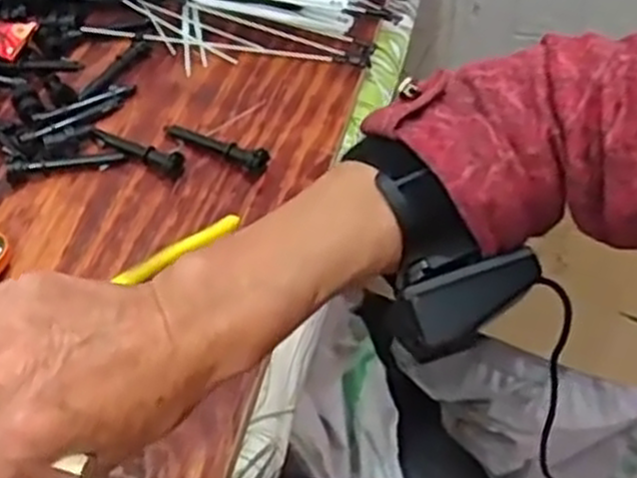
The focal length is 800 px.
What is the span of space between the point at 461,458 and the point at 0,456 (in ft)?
3.498

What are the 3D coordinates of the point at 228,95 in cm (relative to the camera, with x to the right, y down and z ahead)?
(-7.7, -12.3, 67.5)

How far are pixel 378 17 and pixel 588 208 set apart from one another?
1.333 ft

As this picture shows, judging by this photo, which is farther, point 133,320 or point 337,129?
point 337,129

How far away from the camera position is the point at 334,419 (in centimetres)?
110.1

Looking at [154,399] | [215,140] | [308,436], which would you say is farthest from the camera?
[308,436]

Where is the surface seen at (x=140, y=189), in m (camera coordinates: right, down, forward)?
(-0.138, -0.038, 0.603)

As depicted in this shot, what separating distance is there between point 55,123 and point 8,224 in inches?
3.99

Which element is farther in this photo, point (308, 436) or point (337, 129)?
point (308, 436)

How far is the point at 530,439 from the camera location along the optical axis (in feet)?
3.633

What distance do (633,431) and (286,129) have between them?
2.302 ft

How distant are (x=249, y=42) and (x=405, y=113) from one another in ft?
1.236

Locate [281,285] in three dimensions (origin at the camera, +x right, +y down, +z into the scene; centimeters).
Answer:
(-1.7, 1.9, 34.6)

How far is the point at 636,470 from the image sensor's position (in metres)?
1.119

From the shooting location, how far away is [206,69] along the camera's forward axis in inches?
27.31

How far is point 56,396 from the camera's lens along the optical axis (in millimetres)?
300

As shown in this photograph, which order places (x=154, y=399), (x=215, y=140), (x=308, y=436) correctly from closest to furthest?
1. (x=154, y=399)
2. (x=215, y=140)
3. (x=308, y=436)

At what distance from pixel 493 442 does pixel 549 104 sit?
2.842 feet

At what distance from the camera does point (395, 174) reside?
36.7 cm

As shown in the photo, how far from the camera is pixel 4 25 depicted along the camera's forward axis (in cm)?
69.4

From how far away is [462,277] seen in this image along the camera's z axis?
15.03 inches

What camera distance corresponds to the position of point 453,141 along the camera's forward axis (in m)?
0.367
